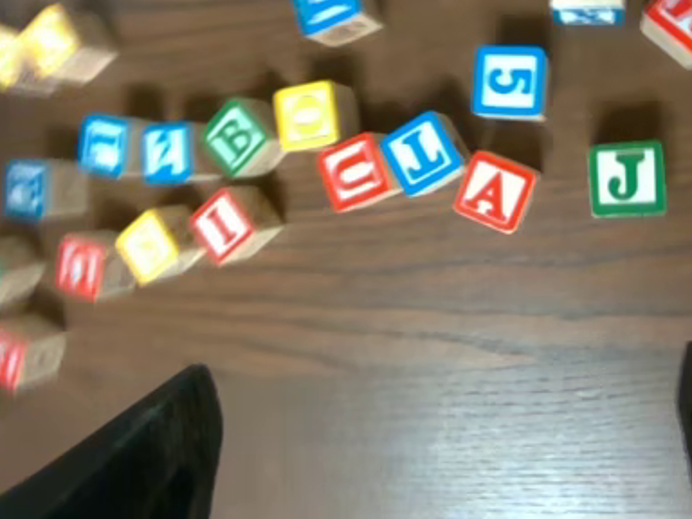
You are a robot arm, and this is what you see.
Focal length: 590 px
### How much distance separates the camera from the blue-framed cube near (424,150)? Roughly is fine.
11 inches.

### Could you tell me whether the blue-framed cube near (424,150) would fit into a gap 3.2 inches wide? (Y/N)
Y.

